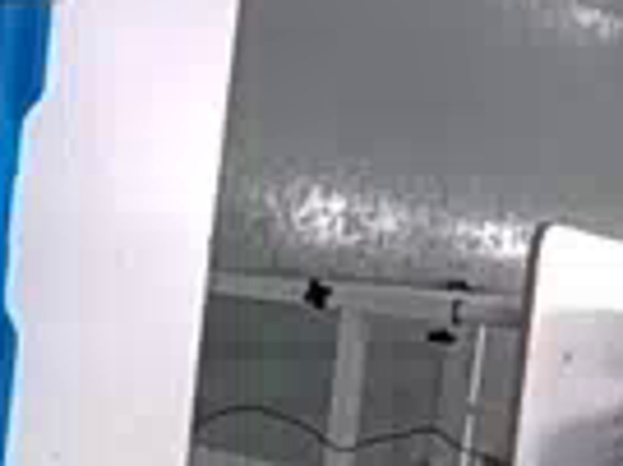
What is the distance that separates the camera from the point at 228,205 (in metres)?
1.789

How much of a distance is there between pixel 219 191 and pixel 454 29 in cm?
85.3

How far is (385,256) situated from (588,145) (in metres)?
1.138

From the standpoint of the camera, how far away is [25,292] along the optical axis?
1.577 feet

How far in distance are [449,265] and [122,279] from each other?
1.971 meters

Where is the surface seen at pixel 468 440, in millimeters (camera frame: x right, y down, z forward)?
(383, 505, 2376)

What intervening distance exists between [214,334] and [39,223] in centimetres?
125.0

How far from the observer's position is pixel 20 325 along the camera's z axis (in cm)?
48.1

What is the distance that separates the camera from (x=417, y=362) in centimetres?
229.2

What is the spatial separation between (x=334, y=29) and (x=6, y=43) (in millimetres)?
1641

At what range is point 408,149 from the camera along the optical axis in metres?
2.235

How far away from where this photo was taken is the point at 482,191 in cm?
253.5

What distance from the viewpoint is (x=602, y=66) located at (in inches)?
120.81

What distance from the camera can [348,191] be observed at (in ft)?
6.794

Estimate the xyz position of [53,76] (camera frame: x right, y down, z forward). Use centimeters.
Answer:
(-11.7, -7.2, 48.3)

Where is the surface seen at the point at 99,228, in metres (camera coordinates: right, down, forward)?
(-0.103, -0.002, 0.512)

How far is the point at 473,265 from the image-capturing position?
2550 millimetres

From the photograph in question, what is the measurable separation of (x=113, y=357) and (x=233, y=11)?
20.3 cm
